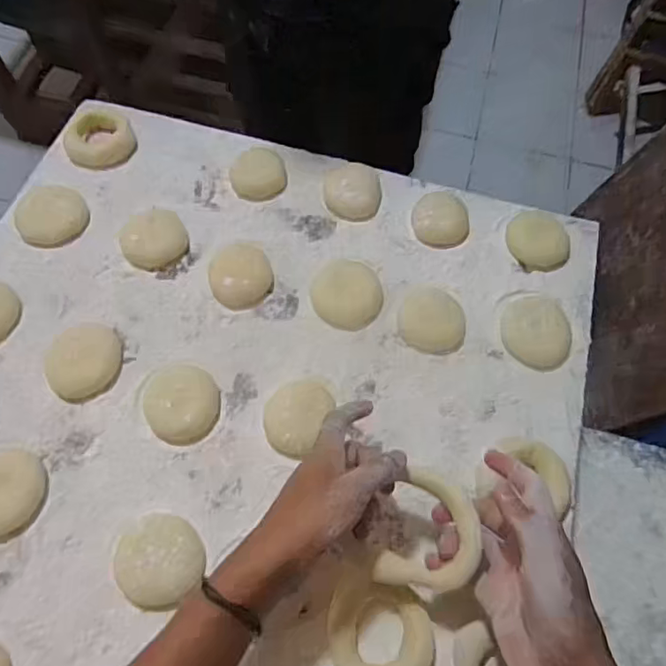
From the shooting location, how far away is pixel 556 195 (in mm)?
1496

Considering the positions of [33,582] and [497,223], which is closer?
[33,582]

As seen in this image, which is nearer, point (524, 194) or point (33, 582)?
point (33, 582)

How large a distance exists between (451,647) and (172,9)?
150.0 centimetres

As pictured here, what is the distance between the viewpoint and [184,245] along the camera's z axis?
535 mm

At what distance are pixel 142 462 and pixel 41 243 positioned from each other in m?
0.241

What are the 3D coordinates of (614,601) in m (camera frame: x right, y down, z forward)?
(0.260, 0.248, 0.511)

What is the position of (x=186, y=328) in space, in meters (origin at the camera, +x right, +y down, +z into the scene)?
(-0.132, -0.005, 0.500)

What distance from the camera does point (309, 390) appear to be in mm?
455

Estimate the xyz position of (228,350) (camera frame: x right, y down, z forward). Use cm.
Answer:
(-9.3, 1.5, 49.2)

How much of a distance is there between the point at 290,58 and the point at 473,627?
0.809 meters

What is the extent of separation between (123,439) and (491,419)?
311 millimetres

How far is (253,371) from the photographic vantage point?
48.7 cm

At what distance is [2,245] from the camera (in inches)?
20.70

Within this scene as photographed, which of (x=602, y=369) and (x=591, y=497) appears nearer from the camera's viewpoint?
(x=591, y=497)

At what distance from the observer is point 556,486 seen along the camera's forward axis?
1.448ft

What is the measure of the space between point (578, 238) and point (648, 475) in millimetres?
246

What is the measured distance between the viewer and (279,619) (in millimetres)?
400

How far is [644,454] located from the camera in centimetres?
55.8

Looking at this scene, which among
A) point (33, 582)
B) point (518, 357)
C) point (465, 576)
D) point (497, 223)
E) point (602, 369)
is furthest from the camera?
point (602, 369)

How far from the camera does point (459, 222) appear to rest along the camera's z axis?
21.45 inches

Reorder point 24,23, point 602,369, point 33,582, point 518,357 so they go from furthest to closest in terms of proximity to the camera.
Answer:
point 24,23, point 602,369, point 518,357, point 33,582

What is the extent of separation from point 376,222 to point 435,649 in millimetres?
376
